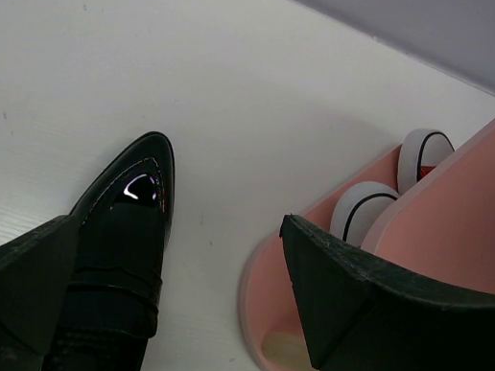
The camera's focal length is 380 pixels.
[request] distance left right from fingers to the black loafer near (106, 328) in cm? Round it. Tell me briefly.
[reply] 5 cm to the left, more or less.
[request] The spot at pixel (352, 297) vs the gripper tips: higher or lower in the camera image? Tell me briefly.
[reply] In the camera image, the spot at pixel (352, 297) appears lower than the gripper tips.
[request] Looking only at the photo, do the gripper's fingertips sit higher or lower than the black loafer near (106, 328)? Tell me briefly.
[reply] The gripper's fingertips are higher in the photo.
